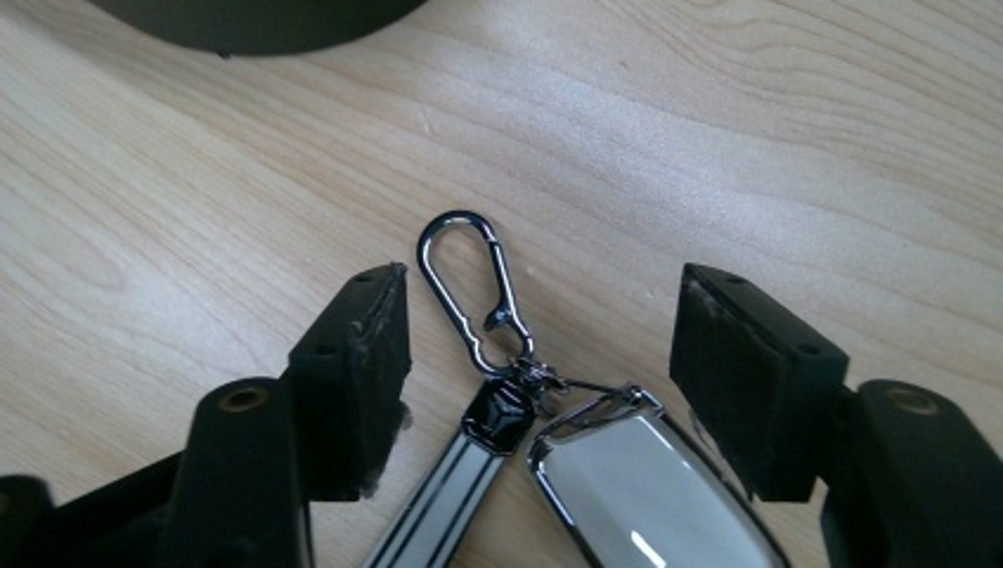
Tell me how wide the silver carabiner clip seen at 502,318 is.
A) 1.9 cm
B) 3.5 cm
A

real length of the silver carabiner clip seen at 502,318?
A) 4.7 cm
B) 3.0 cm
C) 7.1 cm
A

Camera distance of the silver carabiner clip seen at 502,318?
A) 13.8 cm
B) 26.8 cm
A

